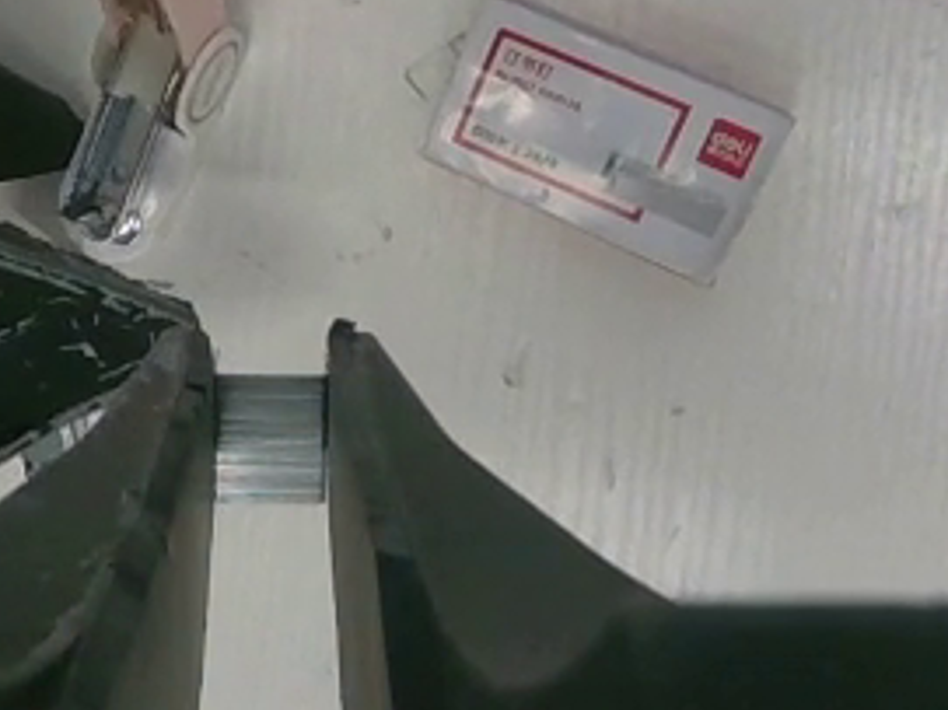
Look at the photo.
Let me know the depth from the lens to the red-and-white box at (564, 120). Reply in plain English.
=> I'd say 11.2 inches.
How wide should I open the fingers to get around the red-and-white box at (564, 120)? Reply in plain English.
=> Best guess: 1.5 inches.
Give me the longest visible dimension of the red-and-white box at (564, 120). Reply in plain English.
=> I'd say 2.6 inches.
